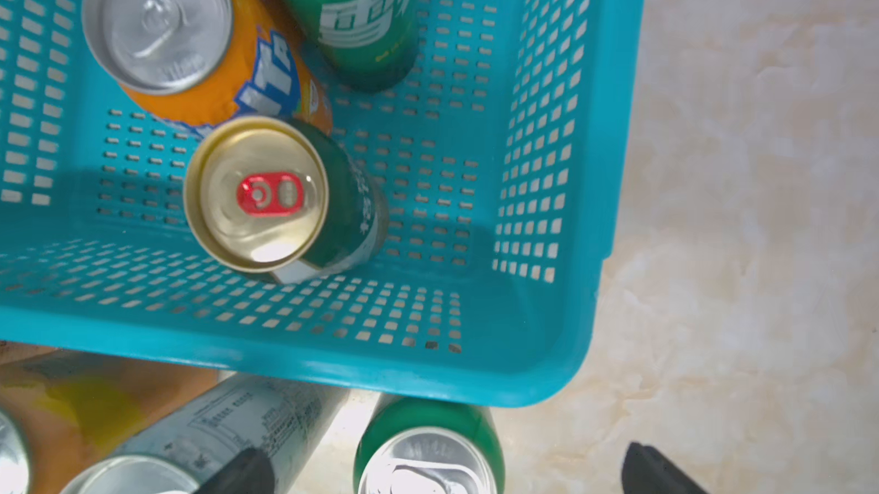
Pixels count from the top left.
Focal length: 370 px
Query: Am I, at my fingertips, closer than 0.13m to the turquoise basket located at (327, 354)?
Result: yes
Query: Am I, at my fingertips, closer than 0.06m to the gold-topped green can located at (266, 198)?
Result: no
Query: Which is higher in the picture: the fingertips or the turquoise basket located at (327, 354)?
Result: the turquoise basket located at (327, 354)
